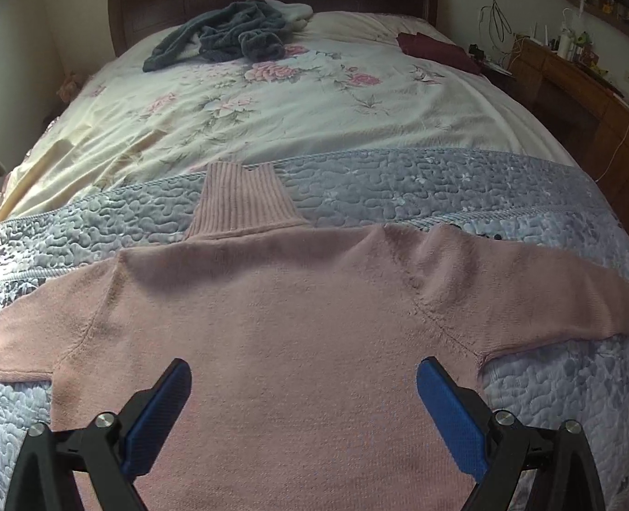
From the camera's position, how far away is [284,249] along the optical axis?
31.5cm

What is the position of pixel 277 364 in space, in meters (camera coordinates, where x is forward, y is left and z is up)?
(0.239, 0.033, -0.098)

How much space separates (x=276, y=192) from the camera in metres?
0.367

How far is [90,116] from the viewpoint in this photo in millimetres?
572

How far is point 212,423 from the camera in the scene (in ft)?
0.664

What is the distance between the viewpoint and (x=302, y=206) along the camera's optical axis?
0.372 meters

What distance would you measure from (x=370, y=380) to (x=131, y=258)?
311 millimetres

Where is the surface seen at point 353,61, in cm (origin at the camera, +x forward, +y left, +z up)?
(68.1, -11.9, 56.9)

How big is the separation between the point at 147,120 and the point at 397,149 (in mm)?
543

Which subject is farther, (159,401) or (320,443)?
(320,443)

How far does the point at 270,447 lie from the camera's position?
0.627 feet

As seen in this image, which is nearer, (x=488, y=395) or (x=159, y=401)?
(x=159, y=401)

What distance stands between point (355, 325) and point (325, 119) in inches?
15.96

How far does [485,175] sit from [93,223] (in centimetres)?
63.0

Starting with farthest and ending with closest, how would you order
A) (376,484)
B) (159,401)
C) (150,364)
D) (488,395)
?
(150,364) > (488,395) > (376,484) > (159,401)

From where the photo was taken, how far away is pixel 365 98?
55.2 cm

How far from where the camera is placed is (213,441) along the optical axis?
0.630 feet

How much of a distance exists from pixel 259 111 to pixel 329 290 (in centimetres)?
43.7

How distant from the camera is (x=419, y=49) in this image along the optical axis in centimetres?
81.4

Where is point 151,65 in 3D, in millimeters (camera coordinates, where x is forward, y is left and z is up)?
(743, 590, 727)

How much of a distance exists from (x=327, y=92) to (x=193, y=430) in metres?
0.663

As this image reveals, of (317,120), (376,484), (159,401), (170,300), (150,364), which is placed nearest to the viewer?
(159,401)
